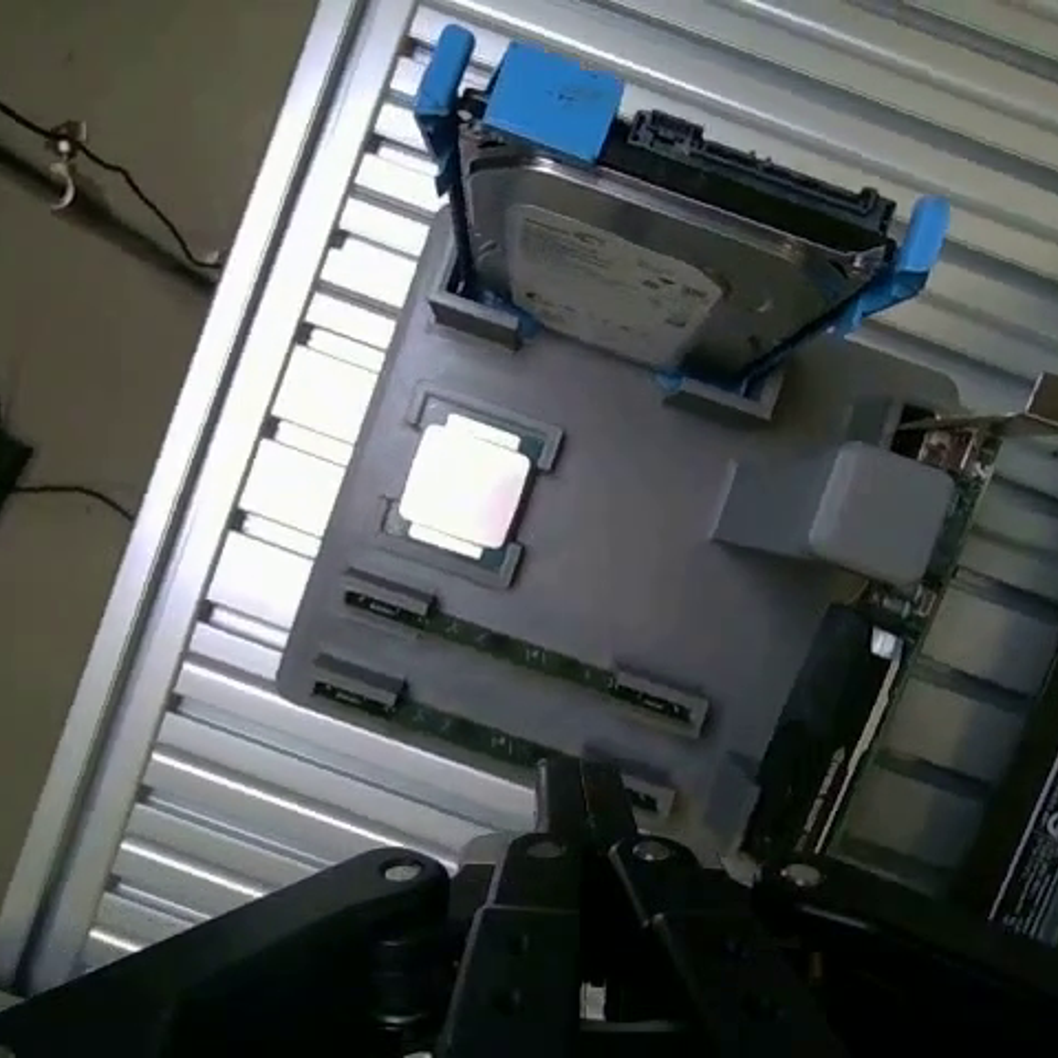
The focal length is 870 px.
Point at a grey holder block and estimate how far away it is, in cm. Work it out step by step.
Position in the image: (858, 508)
Opposite edges: (821, 561), (849, 441)
Size in pixels = sqrt((849 - 821)^2 + (561 - 441)^2) = 123 px
Physical size: about 2.9 cm
Distance = focal length * physical size / size in pixels = 870 * 2.9 / 123 = 20.5 cm
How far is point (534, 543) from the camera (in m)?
0.338
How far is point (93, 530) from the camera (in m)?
1.221
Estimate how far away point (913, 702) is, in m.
0.346
